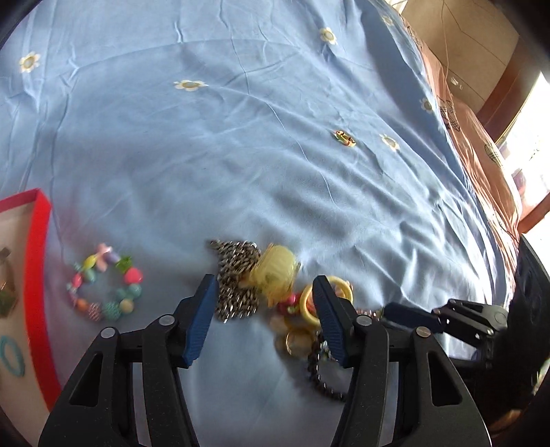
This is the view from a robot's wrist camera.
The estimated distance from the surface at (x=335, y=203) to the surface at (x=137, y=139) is 8.1 inches.
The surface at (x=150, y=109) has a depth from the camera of 7.7 inches.
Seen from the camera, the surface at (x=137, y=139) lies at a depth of 6.8 inches.
